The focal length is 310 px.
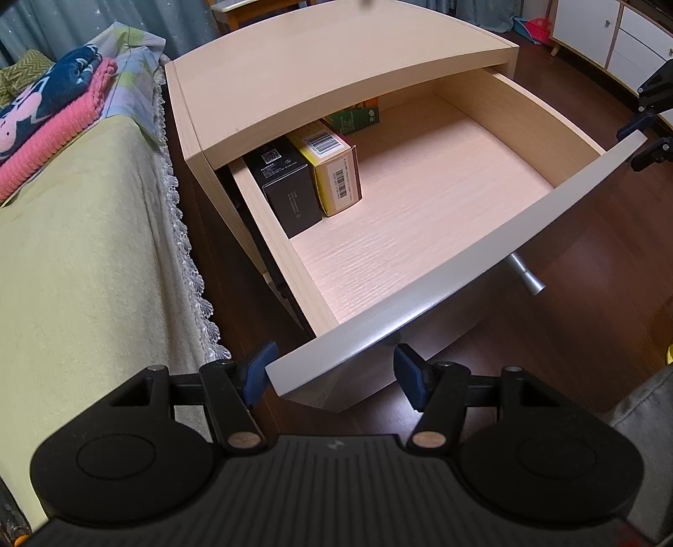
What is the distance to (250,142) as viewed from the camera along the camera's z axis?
218 mm

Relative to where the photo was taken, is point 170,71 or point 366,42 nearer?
point 366,42

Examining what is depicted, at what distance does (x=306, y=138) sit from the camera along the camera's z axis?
0.27m

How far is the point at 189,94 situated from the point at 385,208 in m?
0.24

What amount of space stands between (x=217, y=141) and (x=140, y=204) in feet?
0.98

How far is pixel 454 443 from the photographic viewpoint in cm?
5.8

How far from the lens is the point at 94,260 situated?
10.69 inches

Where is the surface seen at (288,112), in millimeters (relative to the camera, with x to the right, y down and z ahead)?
(-37, -123, 214)

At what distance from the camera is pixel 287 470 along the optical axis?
0.05 metres

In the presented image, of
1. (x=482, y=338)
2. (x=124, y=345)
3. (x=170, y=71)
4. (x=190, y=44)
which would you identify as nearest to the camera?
(x=124, y=345)

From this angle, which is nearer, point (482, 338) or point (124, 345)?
point (124, 345)

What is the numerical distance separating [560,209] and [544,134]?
0.738 feet

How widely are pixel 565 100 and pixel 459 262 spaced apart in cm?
145.1

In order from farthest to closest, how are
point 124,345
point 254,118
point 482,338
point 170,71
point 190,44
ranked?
point 190,44
point 482,338
point 170,71
point 124,345
point 254,118

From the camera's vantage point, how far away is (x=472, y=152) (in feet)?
1.11

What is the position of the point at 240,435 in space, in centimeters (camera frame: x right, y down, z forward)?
(-2.2, 3.6, 6.1)

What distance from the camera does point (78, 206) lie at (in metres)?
0.31

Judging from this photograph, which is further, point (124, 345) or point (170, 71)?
point (170, 71)

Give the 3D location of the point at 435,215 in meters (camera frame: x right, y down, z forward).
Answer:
(0.100, -0.060, 0.303)

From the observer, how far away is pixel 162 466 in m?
0.05

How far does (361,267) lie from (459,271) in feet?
0.53

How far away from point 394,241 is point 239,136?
169mm

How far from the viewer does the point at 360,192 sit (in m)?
0.31
